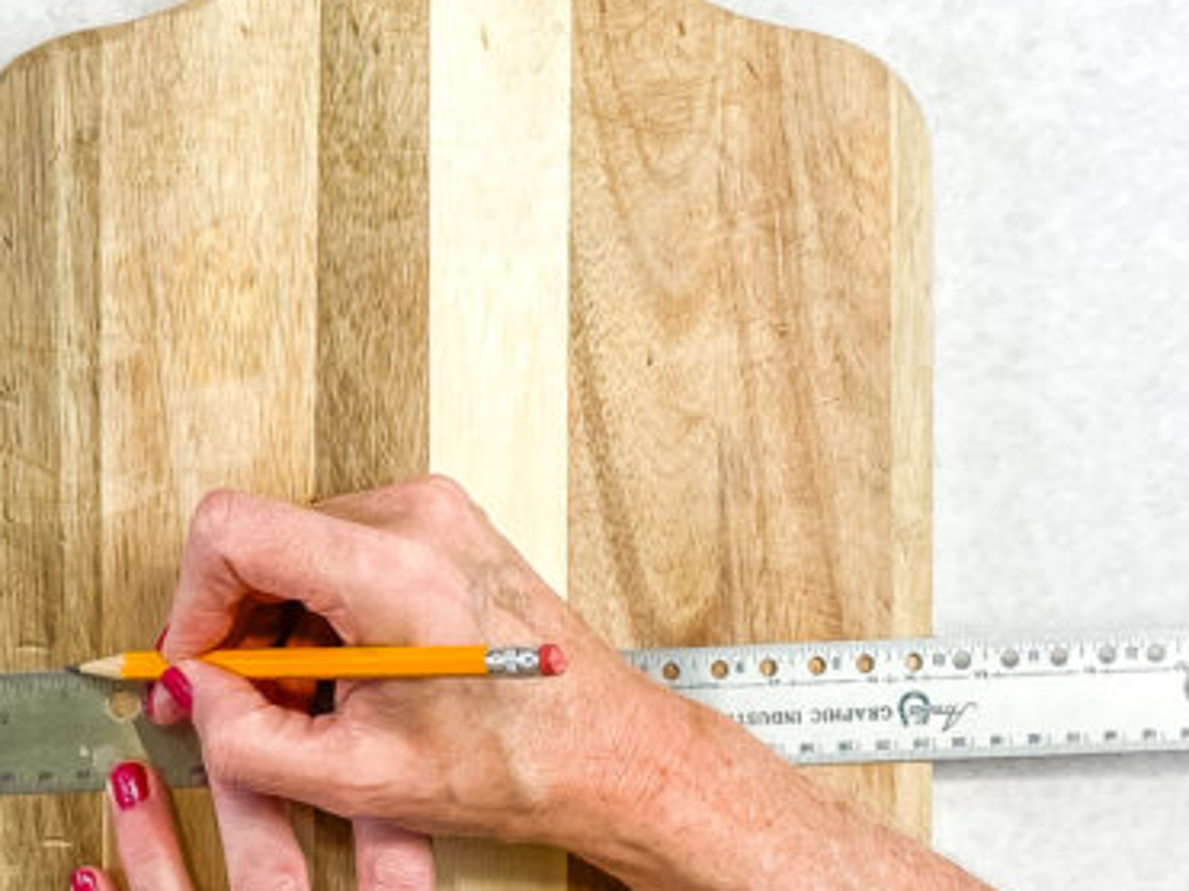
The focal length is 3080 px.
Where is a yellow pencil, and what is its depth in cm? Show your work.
Pixel: (357, 665)
Edge pixels: (81, 665), (562, 658)
Size in pixels = sqrt((562 - 81)^2 + (665 - 658)^2) = 481 px
True size: about 10.5 cm
Distance = focal length * true size / size in pixels = 3080 * 10.5 / 481 = 67.2 cm
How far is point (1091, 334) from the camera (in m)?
0.770
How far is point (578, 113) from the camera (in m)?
0.742
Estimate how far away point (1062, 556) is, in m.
0.765
